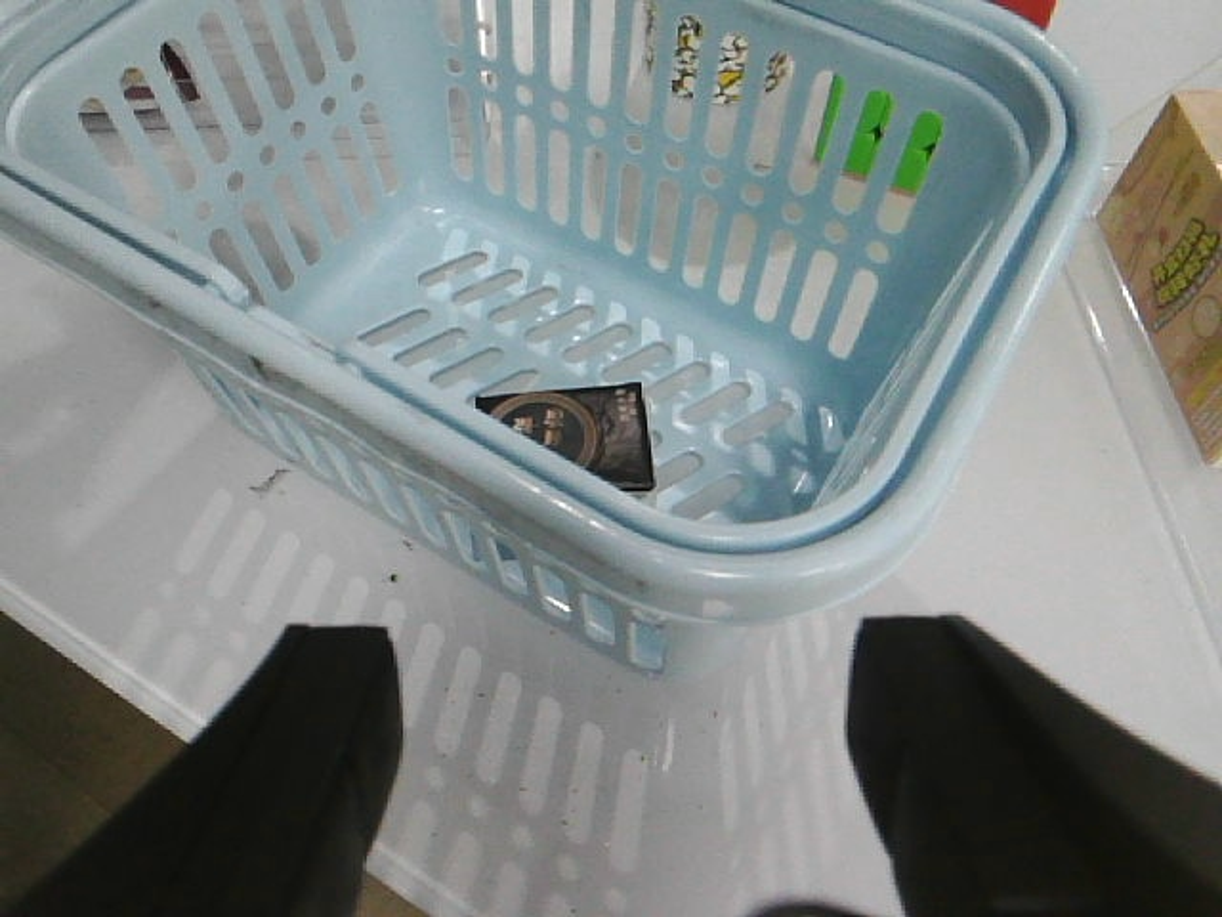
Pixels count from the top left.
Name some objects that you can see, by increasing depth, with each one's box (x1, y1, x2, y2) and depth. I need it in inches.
- green object: [844, 90, 894, 178]; 13.9 in
- green object: [892, 111, 943, 195]; 14.4 in
- light blue plastic basket: [0, 0, 1102, 671]; 15.2 in
- clear plastic container: [1067, 57, 1222, 651]; 16.9 in
- brown cardboard box: [1100, 92, 1222, 464]; 17.9 in

